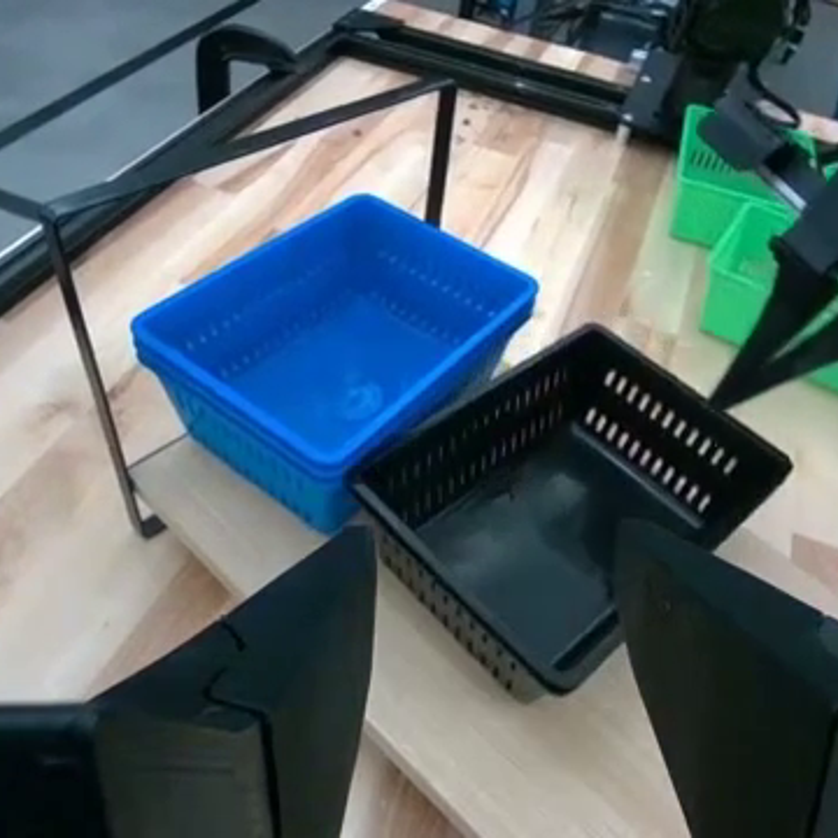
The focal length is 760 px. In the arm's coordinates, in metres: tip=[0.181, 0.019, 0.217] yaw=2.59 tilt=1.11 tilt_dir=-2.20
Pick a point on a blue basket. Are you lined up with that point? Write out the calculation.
Blue basket: pixel (334, 350)
Spot straight below the gripper: below the picture
Gap right in the picture ≈ -0.033 m
Gap up in the picture ≈ 0.235 m
Picture right, in the arm's axes = (cos(yaw), sin(yaw)) = (cos(2.59), sin(2.59)) = (-0.852, 0.524)
Picture up, in the arm's axes = (-sin(yaw), cos(yaw)) = (-0.524, -0.852)
Move = gap right * picture right + gap up * picture up = -0.033 * (-0.852, 0.524) + 0.235 * (-0.524, -0.852) = (-0.095, -0.218) m
Goal = tip + move = (0.181, 0.019) + (-0.095, -0.218) = (0.086, -0.199) m
Distance to move = sqrt((-0.095)^2 + (-0.218)^2) = 0.238 m
Lined up (within 0.02 m)? 0.238 >= 0.02, so no
